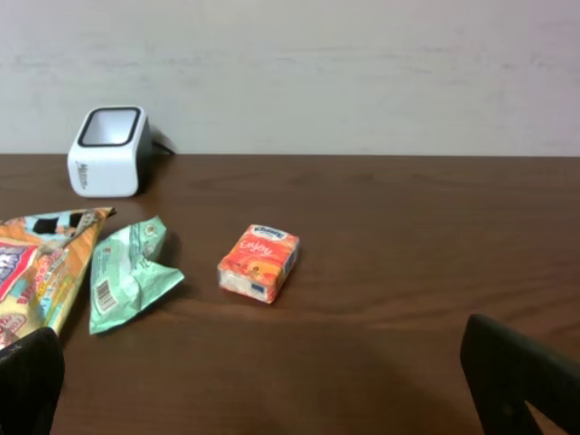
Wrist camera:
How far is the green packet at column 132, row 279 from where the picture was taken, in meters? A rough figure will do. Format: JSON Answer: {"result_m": 0.31}
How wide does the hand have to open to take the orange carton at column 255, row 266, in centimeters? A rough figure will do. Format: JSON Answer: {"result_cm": 5}
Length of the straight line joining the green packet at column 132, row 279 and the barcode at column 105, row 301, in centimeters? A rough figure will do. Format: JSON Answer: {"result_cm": 3}
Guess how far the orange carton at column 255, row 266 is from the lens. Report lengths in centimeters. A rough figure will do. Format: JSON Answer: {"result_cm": 33}
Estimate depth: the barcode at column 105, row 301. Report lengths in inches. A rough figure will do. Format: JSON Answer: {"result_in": 12}
